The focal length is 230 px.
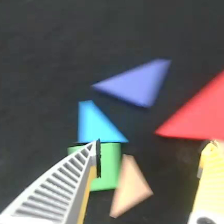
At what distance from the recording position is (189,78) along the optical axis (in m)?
0.22

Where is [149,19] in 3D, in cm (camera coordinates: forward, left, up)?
(22.7, -3.6, 8.9)

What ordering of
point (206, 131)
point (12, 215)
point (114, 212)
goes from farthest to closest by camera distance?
point (206, 131) → point (114, 212) → point (12, 215)

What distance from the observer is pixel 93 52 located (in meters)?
0.21

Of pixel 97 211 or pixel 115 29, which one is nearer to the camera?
pixel 97 211

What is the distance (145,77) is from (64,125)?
0.08 m

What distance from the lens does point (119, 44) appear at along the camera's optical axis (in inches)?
8.59

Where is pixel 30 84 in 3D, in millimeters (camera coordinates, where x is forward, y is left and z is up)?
(203, 70, 24)

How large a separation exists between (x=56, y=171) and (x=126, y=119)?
110mm

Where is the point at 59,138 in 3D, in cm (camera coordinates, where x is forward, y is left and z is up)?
(19.6, 4.3, -2.2)

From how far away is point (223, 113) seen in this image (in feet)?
0.69

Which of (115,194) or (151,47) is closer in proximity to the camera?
(115,194)

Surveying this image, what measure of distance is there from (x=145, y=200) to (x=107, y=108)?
8.3cm

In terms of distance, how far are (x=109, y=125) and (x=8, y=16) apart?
0.440 feet

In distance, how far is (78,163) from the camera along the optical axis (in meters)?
0.11

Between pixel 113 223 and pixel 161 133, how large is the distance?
0.270 feet

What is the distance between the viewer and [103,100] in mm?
206

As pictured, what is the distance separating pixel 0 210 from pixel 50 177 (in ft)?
0.37

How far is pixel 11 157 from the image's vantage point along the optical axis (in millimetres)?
190

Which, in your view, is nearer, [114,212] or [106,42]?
[114,212]

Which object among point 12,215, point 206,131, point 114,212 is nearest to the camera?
point 12,215

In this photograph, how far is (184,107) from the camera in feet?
0.69

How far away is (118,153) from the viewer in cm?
19.5
